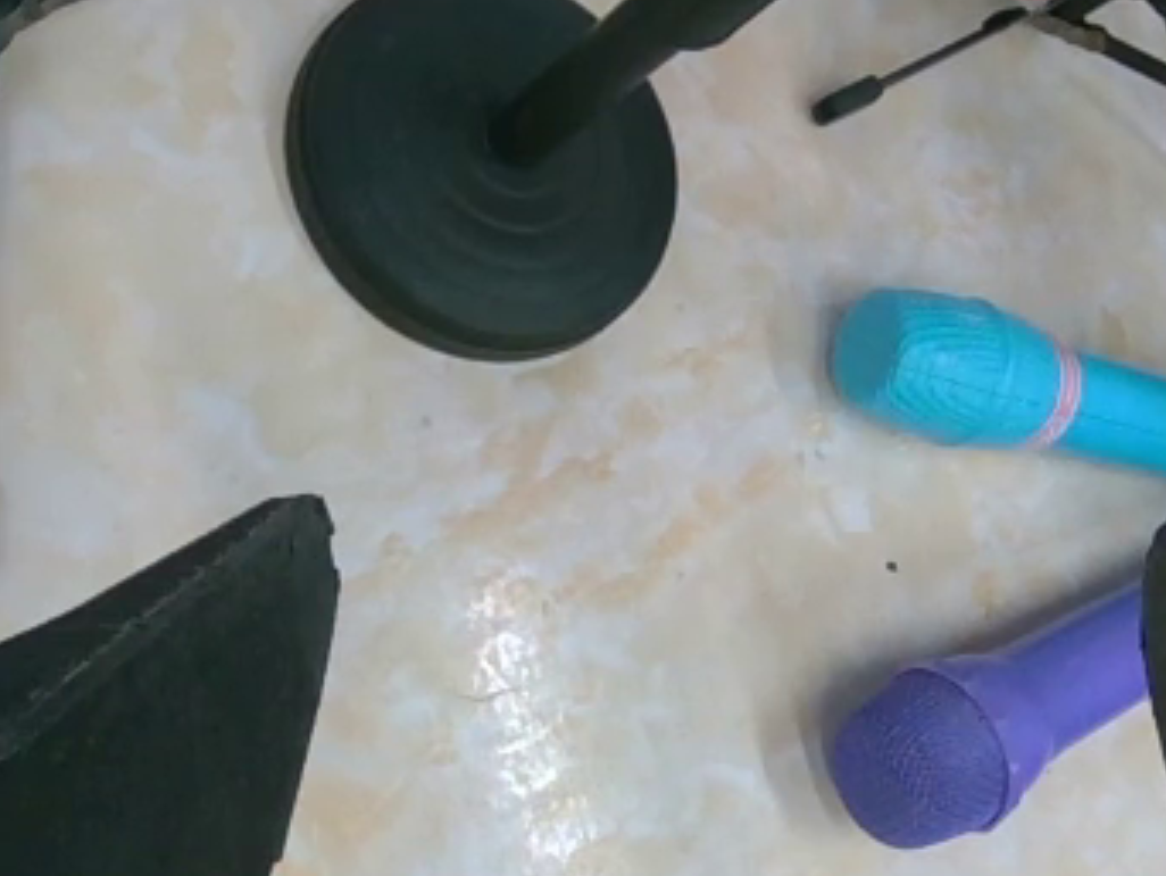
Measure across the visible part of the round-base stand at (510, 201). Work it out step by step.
Physical size ~ 10.7 cm
Edge pixels: (346, 10), (612, 321)
Size in pixels = sqrt((612 - 346)**2 + (321 - 10)**2) = 409 px
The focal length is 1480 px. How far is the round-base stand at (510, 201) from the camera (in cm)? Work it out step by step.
Distance from the camera = focal length * physical size / size in pixels = 1480 * 10.7 / 409 = 38.7 cm
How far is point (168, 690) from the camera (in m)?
0.107
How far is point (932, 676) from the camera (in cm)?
40.7
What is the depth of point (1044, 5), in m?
0.523
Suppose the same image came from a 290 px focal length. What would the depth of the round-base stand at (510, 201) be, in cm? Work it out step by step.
Distance from the camera = focal length * physical size / size in pixels = 290 * 10.7 / 409 = 7.6 cm
